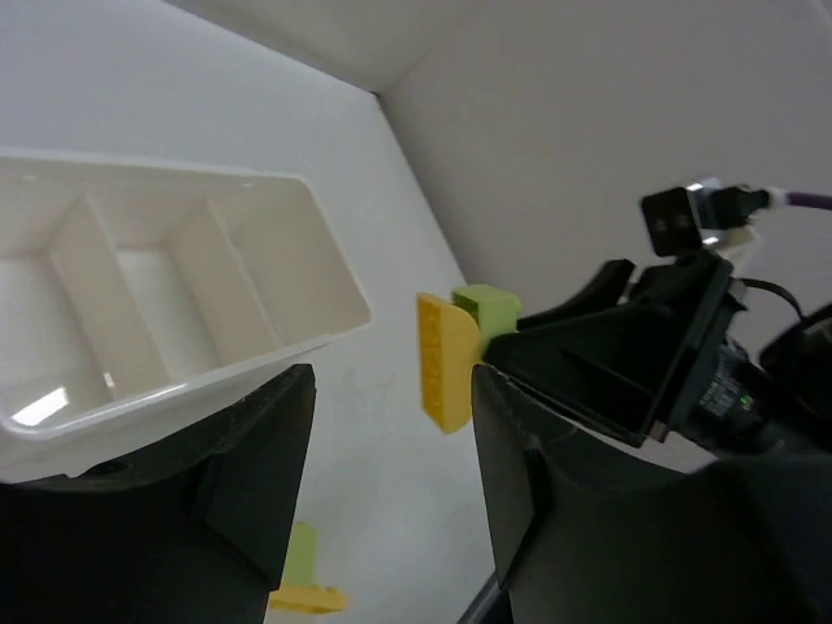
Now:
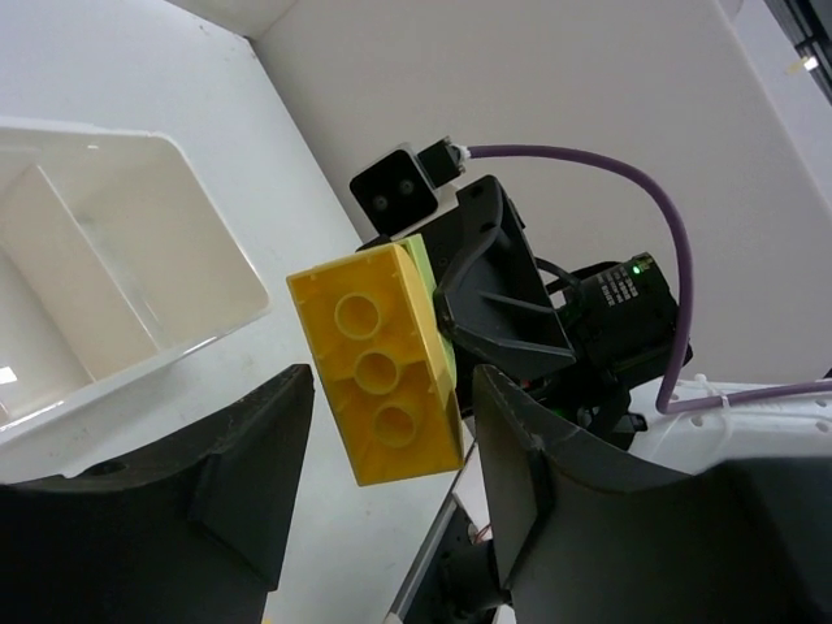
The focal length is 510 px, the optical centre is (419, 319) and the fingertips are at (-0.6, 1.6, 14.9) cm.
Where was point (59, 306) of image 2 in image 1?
[208, 307]
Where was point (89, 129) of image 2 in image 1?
[245, 172]
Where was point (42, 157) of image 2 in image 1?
[210, 194]
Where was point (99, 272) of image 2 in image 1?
[243, 282]
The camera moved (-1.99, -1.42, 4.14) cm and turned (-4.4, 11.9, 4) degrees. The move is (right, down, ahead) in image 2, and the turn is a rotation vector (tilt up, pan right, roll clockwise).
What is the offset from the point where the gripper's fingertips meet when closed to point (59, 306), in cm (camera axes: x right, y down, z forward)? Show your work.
Match in image 1: (208, 307)
Lens distortion: small, but there's too little parallax to triangulate reliably
Depth by eye ≈ 30.3 cm
Right of the camera ≈ -21.7 cm
Down from the camera ≈ -0.8 cm
From the fingertips = (right, down, depth) - fingertips = (-21.7, -0.8, 30.3) - (-0.6, 1.6, 14.9) = (-21.1, -2.4, 15.4) cm
Between the fingers? no
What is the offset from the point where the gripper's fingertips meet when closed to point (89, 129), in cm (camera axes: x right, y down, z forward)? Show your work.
Match in image 1: (245, 172)
Lens distortion: small
Corrected for the turn = (245, 172) rotated by (4.4, -11.9, -4) degrees = (96, 129)
Disparity in x = 96 - 89 = 7 px, too small to triangulate
Depth by eye ≈ 28.7 cm
Right of the camera ≈ -18.8 cm
Down from the camera ≈ -10.8 cm
From the fingertips = (right, down, depth) - fingertips = (-18.8, -10.8, 28.7) - (-0.6, 1.6, 14.9) = (-18.2, -12.4, 13.8) cm
Between the fingers? no
